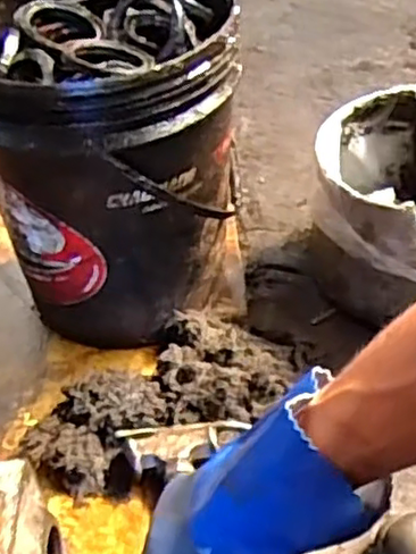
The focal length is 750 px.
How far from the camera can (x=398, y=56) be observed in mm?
1584

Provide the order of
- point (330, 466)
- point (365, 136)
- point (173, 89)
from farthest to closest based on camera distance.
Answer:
point (365, 136) → point (173, 89) → point (330, 466)

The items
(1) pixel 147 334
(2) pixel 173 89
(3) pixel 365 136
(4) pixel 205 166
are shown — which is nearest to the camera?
(2) pixel 173 89

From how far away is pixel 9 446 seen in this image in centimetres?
87.0

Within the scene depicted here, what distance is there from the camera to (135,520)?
0.789 metres

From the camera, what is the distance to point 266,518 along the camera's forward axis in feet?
1.491

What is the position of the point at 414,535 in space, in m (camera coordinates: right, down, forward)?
(0.199, 0.250, 0.711)

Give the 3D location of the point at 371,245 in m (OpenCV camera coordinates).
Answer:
(0.186, -0.035, 0.864)

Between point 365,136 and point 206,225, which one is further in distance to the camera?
point 365,136

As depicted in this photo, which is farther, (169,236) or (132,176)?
(169,236)

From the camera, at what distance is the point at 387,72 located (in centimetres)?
153.2

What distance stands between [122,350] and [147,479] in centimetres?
19.9

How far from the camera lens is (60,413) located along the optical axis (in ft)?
2.847

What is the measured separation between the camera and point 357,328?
99.2cm

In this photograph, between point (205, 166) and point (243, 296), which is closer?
point (205, 166)

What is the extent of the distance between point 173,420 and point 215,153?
303mm

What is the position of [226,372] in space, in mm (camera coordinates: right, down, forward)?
(21, 110, 858)

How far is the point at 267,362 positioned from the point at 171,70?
35.5 centimetres

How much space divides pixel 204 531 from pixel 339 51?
1.343m

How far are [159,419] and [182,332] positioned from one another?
118mm

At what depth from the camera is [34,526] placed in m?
0.611

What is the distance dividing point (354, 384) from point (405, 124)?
28.55 inches

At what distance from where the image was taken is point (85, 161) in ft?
2.437
